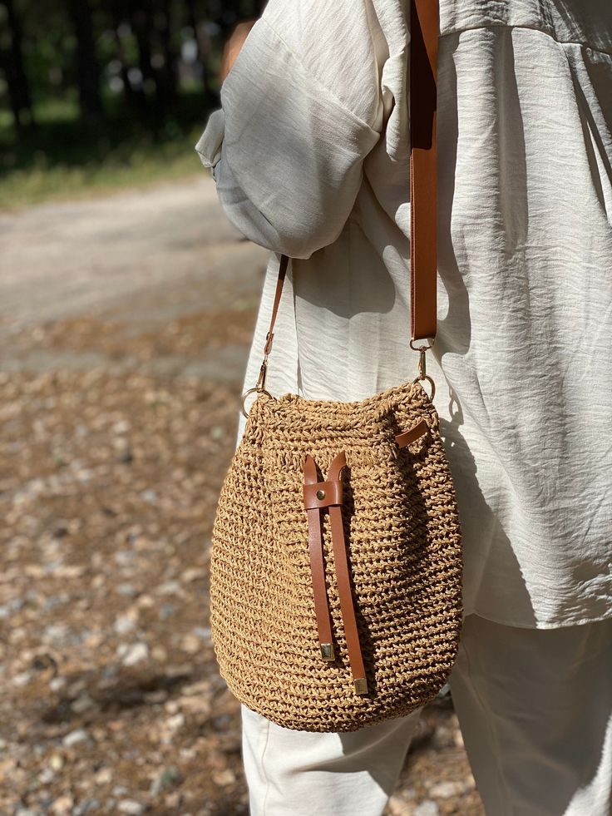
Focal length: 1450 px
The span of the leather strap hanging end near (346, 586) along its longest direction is 0.196 metres.
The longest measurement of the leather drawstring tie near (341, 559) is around 0.194 metres.
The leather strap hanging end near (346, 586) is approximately 0.010 metres in width.
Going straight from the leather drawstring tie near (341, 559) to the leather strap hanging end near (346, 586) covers 0.022 metres.
